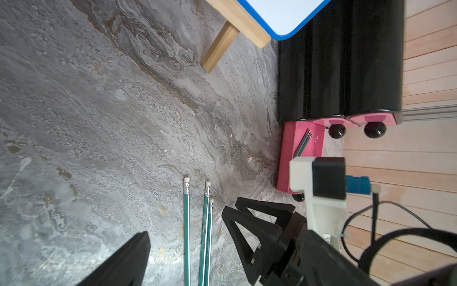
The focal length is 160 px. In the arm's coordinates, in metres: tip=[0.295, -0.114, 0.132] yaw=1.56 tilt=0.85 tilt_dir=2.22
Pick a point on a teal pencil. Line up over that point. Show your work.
Teal pencil: at (208, 183)
Going straight down, the gripper lands at: (155, 194)
Gap right in the picture ≈ 0.071 m
Gap up in the picture ≈ 0.003 m
Picture right, in the arm's axes = (cos(yaw), sin(yaw)) = (cos(1.56), sin(1.56)) = (0.011, 1.000)
Picture up, in the arm's axes = (-sin(yaw), cos(yaw)) = (-1.000, 0.011)
Move = gap right × picture right + gap up × picture up = 0.071 × (0.011, 1.000) + 0.003 × (-1.000, 0.011) = (-0.002, 0.071) m
Goal = tip + move = (0.295, -0.114) + (-0.002, 0.071) = (0.293, -0.043) m
Distance to move = √((-0.002)² + 0.071²) = 0.071 m
Already lined up (within 0.02 m)? 0.071 ≥ 0.02, so no
